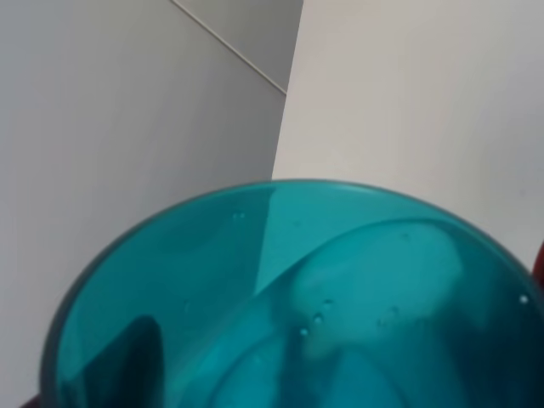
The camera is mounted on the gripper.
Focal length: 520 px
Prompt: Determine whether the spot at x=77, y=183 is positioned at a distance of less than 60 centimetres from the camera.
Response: Yes

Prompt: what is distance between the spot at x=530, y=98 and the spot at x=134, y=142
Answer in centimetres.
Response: 30.0 centimetres

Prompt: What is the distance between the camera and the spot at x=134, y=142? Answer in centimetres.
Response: 44.0 centimetres

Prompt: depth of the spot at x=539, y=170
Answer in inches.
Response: 10.4 inches

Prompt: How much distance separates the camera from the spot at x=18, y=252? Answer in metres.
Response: 0.374 metres

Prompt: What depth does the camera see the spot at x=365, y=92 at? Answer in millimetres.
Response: 401 millimetres

